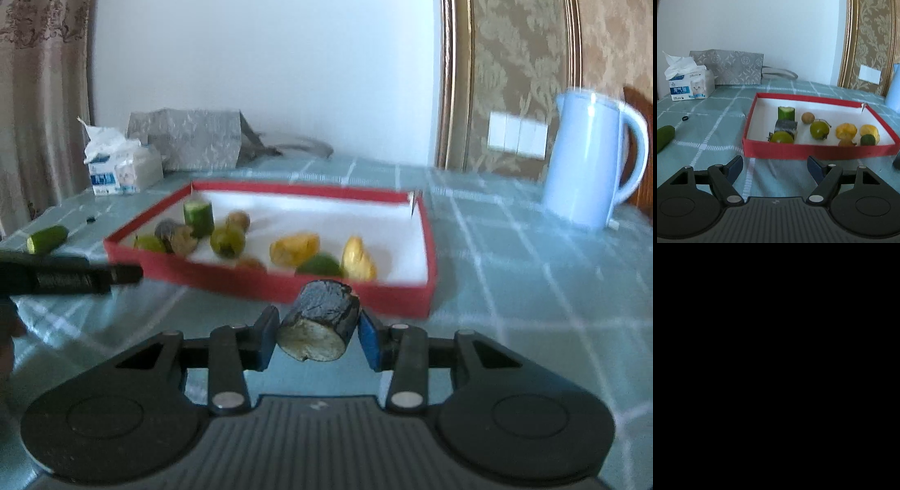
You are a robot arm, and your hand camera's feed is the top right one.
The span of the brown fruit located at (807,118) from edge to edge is 28 mm.
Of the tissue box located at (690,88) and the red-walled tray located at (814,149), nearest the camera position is the red-walled tray.
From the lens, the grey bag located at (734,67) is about 467 mm away.
